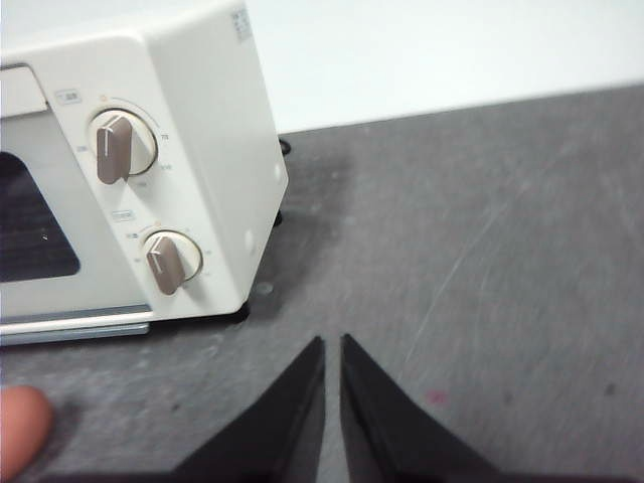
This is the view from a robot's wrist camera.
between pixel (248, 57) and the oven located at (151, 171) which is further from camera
pixel (248, 57)
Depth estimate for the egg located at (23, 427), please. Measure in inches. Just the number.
10.0
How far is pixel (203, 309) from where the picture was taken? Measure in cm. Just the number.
30.7
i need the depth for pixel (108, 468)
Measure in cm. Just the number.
25.4
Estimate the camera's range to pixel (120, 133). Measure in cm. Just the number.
22.9
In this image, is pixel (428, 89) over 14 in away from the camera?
Yes
